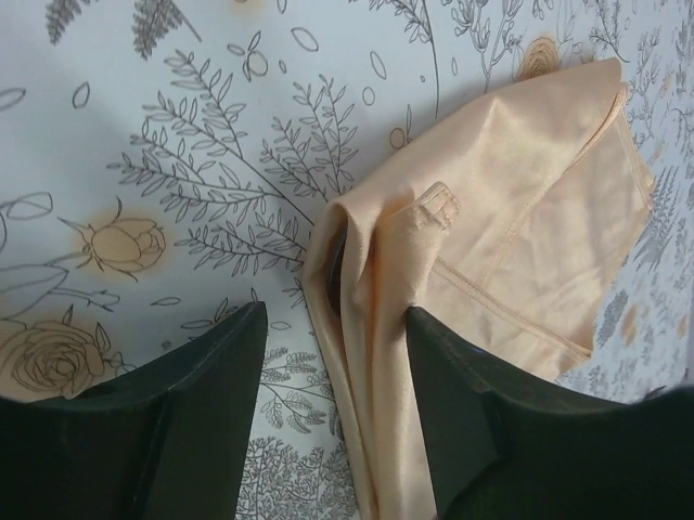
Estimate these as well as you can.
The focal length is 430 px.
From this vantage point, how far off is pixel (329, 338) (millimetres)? 172 mm
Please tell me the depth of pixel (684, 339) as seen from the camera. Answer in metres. 0.709 m
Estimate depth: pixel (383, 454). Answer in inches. 7.5 in
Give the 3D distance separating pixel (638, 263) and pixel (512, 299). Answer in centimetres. 24.2 cm
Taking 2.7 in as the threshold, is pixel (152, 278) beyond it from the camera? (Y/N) Y
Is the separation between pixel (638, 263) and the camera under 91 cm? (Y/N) Y
